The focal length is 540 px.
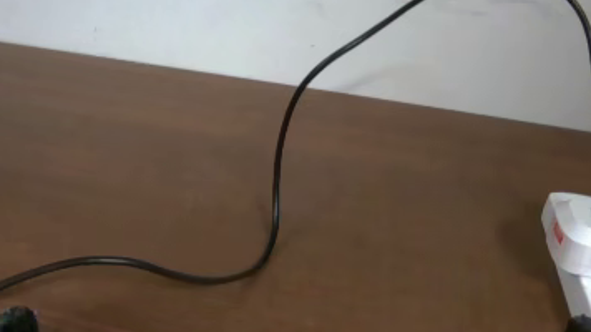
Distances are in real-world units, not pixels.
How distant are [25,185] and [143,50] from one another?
0.886 ft

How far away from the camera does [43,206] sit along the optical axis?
39.9 centimetres

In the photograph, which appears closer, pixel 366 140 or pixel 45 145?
pixel 45 145

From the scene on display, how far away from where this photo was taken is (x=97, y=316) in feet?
1.04

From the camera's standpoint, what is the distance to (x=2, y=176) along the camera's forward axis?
1.401ft

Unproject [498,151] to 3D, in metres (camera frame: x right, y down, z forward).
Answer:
(0.202, -0.014, 0.531)

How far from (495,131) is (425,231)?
21.1 cm

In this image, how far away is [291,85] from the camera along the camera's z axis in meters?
0.63

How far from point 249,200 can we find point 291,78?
23.8 cm

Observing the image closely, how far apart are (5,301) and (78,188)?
0.387 ft

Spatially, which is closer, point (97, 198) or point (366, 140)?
point (97, 198)

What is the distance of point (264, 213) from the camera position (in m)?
0.41

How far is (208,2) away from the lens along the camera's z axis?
1.963 ft

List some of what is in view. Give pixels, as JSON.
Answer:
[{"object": "cable", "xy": [278, 160]}]

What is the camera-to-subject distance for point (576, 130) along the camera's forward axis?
58.9 centimetres

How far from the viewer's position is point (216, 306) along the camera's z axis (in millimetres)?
332

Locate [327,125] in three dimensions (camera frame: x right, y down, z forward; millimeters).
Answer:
(33, -42, 550)

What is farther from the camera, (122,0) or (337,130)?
(122,0)
